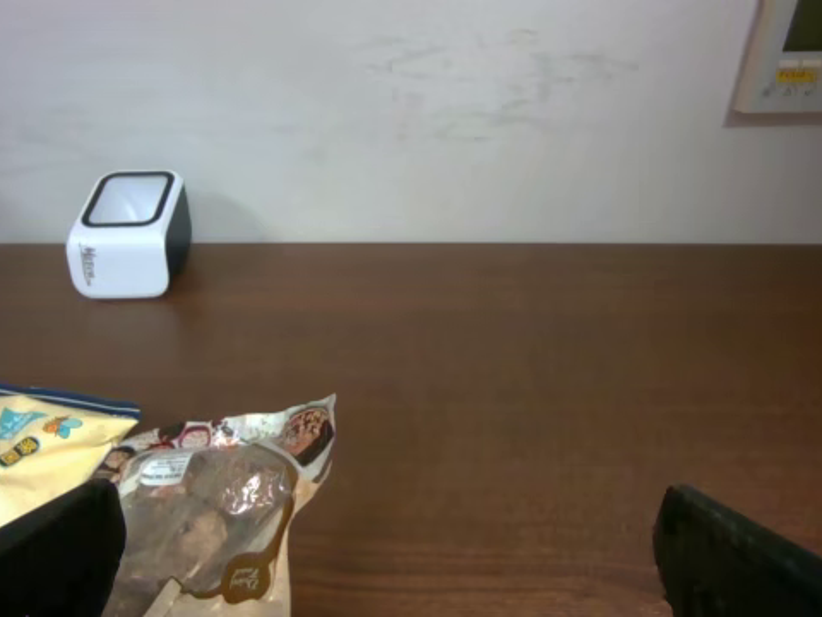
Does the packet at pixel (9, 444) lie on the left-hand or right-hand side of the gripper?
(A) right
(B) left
B
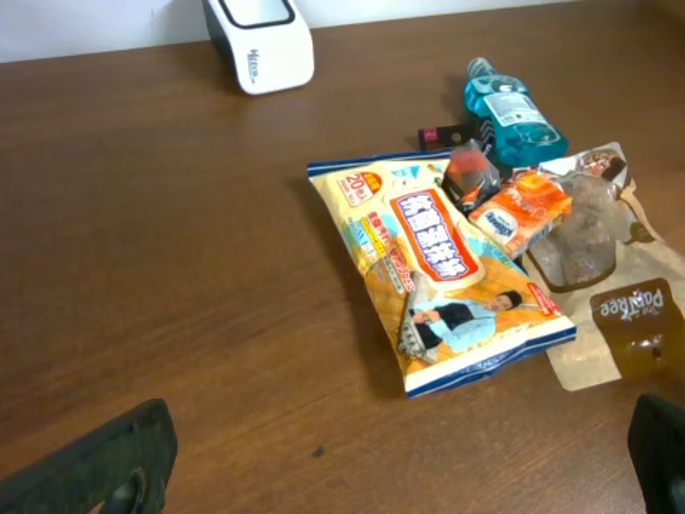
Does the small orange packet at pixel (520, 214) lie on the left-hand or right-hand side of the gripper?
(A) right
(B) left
A
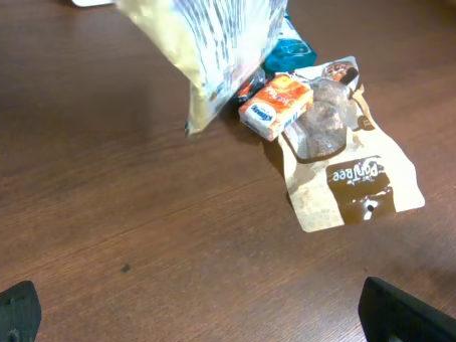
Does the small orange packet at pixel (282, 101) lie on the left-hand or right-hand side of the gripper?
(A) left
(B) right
B
